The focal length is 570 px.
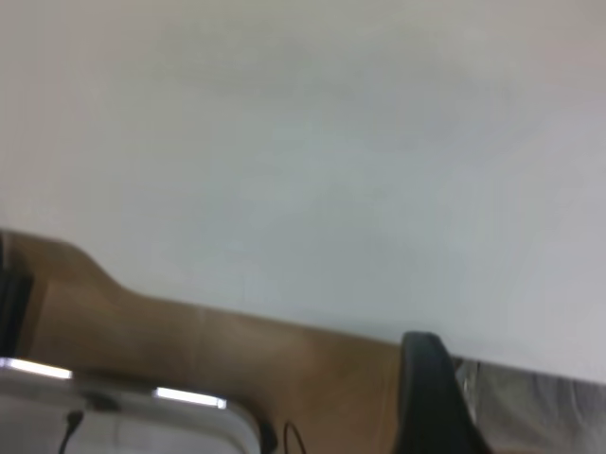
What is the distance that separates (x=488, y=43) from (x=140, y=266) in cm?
28.4

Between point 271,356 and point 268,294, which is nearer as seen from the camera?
point 268,294

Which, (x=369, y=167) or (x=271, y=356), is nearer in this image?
(x=369, y=167)

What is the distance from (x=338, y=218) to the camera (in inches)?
15.27

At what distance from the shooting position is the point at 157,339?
0.804 metres

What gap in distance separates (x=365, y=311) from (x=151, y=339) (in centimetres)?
50.3

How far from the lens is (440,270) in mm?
387

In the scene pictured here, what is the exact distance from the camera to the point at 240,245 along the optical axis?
383mm

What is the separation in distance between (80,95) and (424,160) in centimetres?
23.7

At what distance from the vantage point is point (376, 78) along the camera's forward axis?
401 mm

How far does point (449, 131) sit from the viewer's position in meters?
0.399

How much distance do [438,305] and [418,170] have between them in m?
0.093

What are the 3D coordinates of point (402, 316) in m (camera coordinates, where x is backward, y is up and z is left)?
(-0.381, -0.056, -0.069)

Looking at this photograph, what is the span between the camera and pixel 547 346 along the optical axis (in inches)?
15.07

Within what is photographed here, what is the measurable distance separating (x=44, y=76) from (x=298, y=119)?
17.3 cm

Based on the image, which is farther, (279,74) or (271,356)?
(271,356)

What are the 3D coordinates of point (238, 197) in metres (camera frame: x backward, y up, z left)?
(-0.387, 0.023, 0.040)

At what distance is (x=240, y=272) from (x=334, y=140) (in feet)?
0.363

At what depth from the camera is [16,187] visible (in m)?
0.381

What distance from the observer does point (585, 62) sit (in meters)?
0.409

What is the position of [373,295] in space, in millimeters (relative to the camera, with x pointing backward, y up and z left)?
(-382, -42, -50)
